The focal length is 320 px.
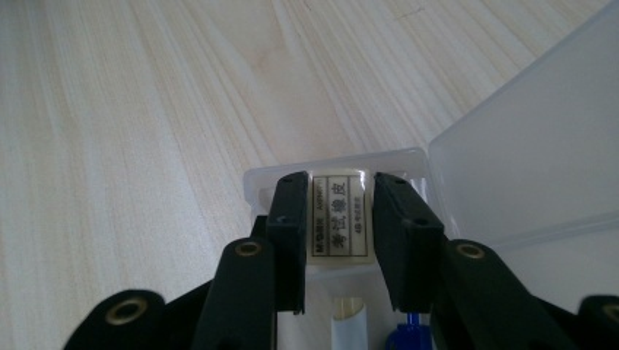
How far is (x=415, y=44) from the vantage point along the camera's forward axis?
0.166 m

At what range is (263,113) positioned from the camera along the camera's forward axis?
0.154 meters

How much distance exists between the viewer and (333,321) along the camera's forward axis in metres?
0.113

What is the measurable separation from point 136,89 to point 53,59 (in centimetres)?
5.4

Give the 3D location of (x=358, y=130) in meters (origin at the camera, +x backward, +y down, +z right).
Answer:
(-0.149, -0.021, 0.023)

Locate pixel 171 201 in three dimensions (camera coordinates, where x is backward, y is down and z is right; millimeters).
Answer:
(-140, 12, -61)

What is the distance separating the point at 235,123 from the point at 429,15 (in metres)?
0.121

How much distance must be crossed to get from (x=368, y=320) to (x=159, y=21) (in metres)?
0.186

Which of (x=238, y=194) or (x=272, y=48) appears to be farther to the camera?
(x=272, y=48)

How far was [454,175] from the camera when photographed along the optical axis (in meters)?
0.135

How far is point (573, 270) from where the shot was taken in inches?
3.69

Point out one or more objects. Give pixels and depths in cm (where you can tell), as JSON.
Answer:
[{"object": "clear plastic case", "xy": [511, 159]}, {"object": "cream eraser", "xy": [339, 215], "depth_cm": 9.1}]

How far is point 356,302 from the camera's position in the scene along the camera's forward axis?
113mm

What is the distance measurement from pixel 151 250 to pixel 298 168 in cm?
7.1

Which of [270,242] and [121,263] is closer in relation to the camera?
[270,242]

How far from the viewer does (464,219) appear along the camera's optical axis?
0.129m

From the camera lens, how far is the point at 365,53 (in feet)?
0.540

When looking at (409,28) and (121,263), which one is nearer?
(121,263)
